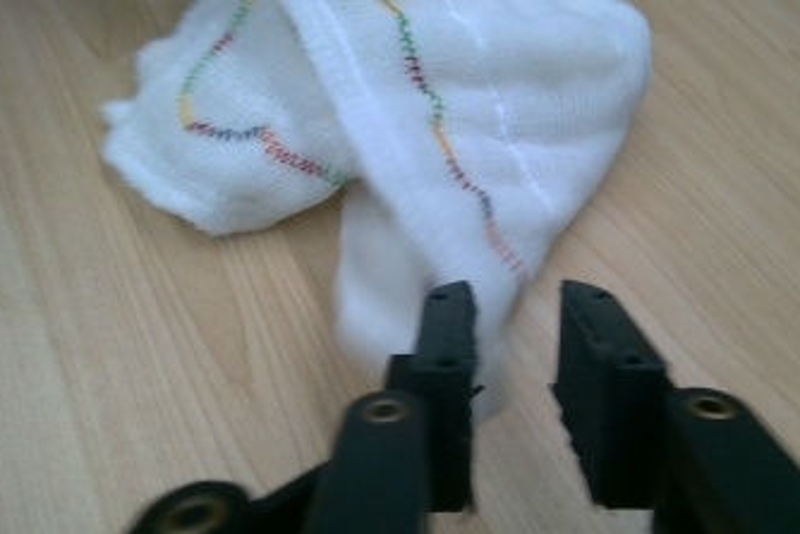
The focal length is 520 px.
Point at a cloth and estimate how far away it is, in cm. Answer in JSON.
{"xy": [449, 101], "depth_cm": 15.5}
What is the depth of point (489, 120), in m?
0.161
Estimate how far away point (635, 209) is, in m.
0.195
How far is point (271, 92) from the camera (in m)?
0.150
